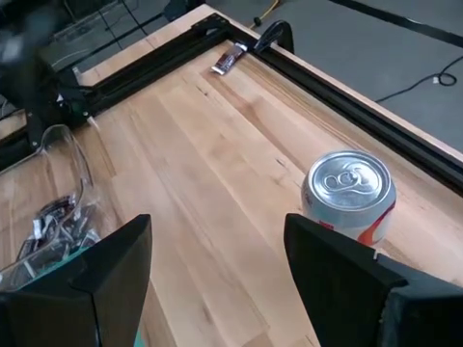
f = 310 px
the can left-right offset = Right: 9.7 cm
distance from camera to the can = 21.7 cm
